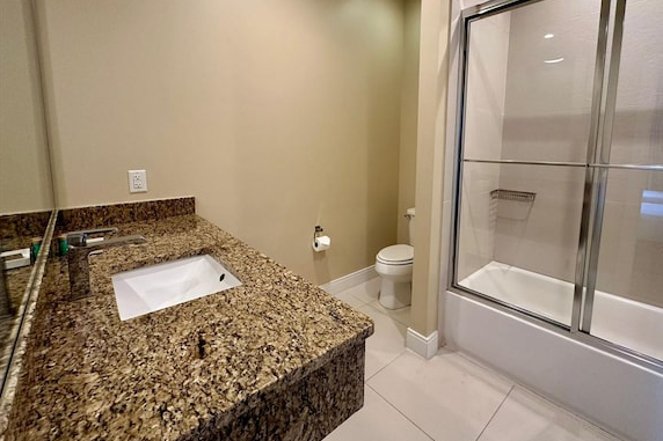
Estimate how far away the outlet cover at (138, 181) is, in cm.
149.7
